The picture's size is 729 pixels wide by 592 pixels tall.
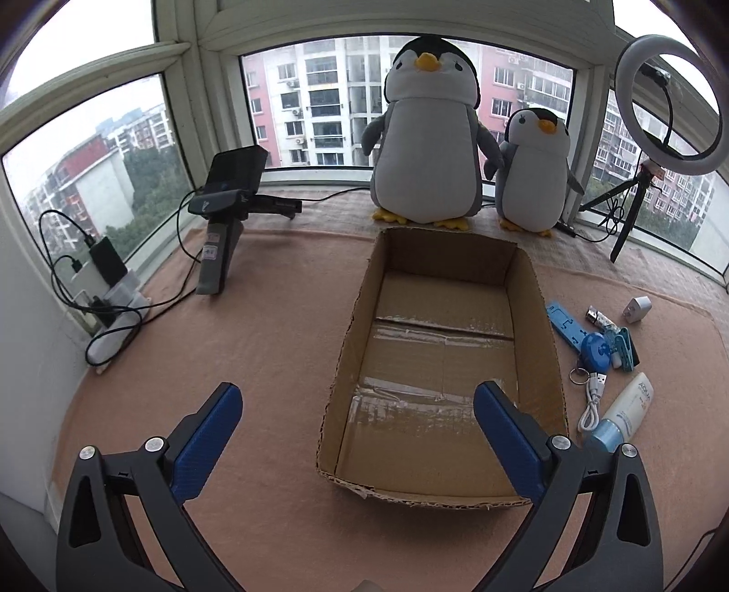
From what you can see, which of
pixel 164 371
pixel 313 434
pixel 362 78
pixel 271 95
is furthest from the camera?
pixel 271 95

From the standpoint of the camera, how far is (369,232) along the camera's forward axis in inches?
16.17

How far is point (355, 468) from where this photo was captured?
19.3cm

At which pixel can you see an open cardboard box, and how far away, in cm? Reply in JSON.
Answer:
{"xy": [541, 328], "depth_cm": 21.1}

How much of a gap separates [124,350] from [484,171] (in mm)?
599

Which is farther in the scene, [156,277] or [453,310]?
[156,277]

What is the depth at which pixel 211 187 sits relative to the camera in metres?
0.34

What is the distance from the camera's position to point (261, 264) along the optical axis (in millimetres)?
372

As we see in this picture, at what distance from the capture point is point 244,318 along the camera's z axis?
1.009 ft

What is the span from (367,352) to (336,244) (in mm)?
182

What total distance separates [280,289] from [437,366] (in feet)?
0.67

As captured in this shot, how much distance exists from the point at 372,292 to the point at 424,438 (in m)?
0.15

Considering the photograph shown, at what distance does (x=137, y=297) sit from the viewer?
304mm

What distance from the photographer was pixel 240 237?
422 millimetres

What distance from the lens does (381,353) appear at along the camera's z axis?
10.48 inches

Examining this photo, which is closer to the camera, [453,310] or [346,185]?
[453,310]

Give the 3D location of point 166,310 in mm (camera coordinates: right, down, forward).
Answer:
(-266, 10, 323)

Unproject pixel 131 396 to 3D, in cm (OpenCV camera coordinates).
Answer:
(-26.7, 10.9, 23.4)
